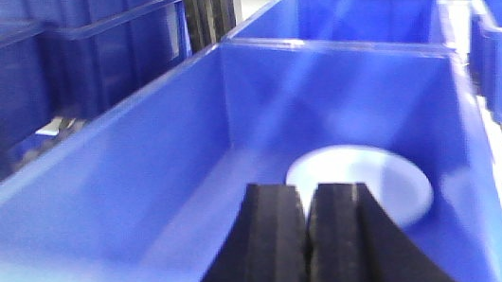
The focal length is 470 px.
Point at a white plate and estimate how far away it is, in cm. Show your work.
Pixel: (394, 181)
Endpoints: (287, 173), (432, 192)
Size in pixels = sqrt((432 - 287)^2 + (192 - 173)^2) = 146 px
Physical size: about 18.6 cm
Depth = focal length * physical size / size in pixels = 470 * 18.6 / 146 = 59.9 cm
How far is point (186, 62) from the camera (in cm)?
60.9
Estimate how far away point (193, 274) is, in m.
0.479
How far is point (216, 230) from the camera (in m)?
0.540
